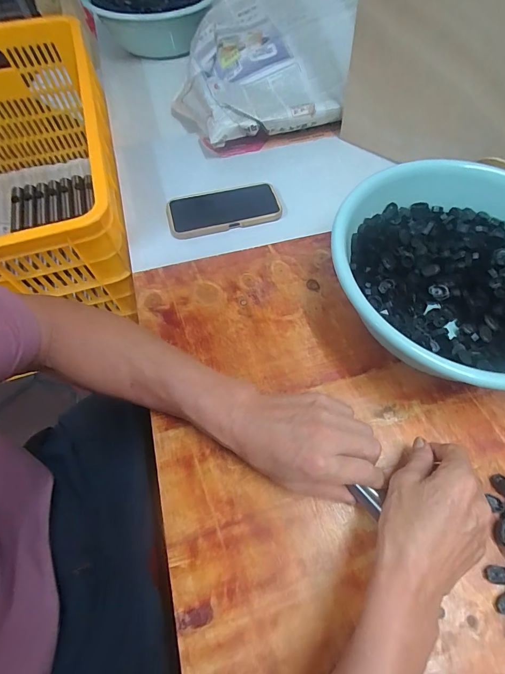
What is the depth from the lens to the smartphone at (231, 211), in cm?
54.6
